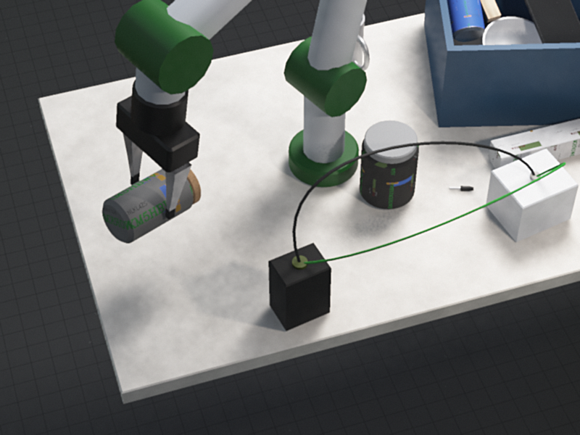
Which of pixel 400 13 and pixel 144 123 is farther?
pixel 400 13

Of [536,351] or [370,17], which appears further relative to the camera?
[370,17]

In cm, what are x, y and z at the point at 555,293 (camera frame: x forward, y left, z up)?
(288.9, -58.1, -16.6)

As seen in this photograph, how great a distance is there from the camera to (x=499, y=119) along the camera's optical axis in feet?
7.116

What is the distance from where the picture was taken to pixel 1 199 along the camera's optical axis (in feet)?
10.090

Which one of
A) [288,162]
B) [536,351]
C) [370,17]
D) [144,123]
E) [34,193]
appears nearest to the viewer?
[144,123]

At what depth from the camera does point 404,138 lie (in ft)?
6.552

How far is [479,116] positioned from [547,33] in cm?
17.9

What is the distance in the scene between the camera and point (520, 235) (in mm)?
2007

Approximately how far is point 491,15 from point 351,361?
883 millimetres

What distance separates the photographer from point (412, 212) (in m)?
2.060

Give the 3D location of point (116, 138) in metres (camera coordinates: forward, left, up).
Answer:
(2.166, 0.285, 0.129)

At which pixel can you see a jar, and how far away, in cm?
(389, 167), 198.5 cm

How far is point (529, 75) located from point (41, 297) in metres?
1.281

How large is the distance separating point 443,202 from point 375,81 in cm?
29.1

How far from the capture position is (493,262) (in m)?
1.993

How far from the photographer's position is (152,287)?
196.6cm

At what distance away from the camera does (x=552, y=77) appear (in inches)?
82.63
